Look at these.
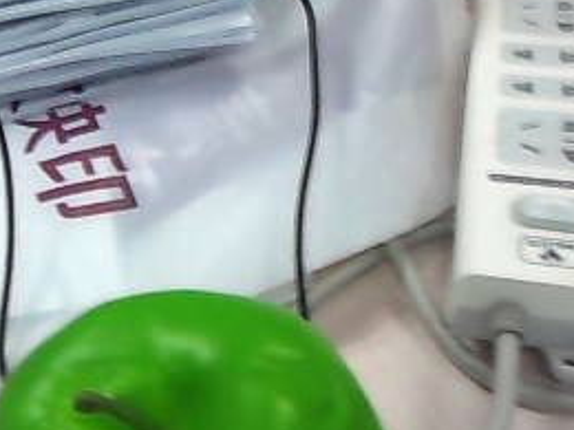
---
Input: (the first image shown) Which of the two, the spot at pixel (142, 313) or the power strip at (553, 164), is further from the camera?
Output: the power strip at (553, 164)
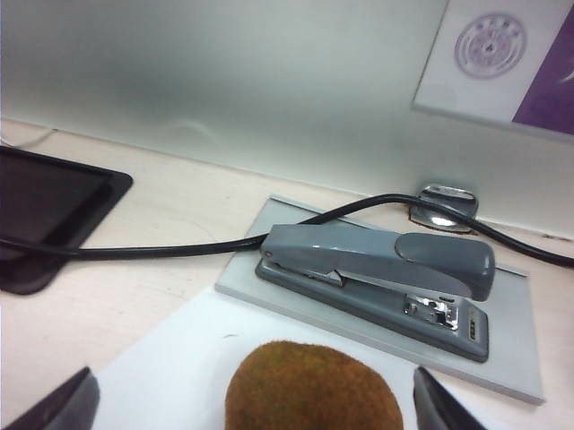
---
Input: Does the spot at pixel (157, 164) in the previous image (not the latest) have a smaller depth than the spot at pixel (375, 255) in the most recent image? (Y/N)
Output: N
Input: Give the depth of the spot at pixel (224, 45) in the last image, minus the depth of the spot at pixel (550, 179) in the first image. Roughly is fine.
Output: -74 mm
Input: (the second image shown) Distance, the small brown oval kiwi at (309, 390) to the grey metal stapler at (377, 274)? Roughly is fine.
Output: about 84 mm
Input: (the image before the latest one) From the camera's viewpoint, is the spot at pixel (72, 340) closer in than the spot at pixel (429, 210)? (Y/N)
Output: Y
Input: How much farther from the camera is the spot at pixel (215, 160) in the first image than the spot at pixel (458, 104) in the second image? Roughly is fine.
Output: 113 mm
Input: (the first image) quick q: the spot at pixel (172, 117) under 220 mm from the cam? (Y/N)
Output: N
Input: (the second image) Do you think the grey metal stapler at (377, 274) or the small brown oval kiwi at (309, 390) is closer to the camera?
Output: the small brown oval kiwi
